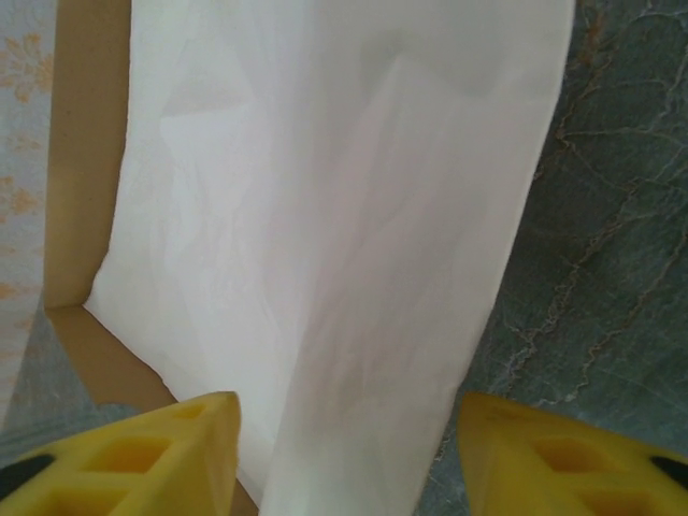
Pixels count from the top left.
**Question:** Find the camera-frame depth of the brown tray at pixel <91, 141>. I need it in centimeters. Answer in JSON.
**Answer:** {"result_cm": 23.7}

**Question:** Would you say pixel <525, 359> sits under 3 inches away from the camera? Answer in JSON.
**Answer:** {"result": false}

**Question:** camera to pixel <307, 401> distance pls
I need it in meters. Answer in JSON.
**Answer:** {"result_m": 0.144}

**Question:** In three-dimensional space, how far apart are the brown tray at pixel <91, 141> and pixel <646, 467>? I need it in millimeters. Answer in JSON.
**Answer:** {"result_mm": 275}

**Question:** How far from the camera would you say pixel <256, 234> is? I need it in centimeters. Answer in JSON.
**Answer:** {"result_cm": 16.6}

